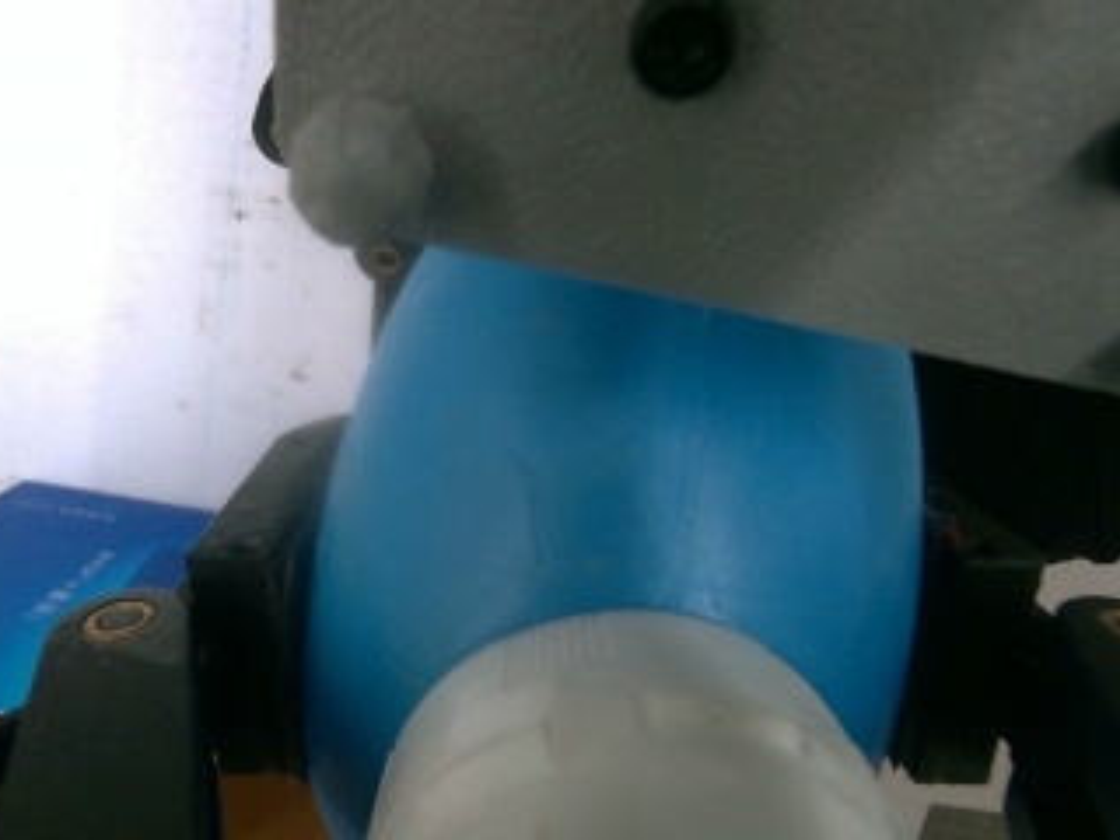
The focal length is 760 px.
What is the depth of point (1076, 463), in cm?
45.5
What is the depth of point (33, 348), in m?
0.36
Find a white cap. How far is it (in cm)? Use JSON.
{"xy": [624, 726], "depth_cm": 5.2}
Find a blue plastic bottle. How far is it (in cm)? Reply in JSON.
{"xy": [624, 449], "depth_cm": 6.7}
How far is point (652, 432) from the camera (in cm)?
6.7
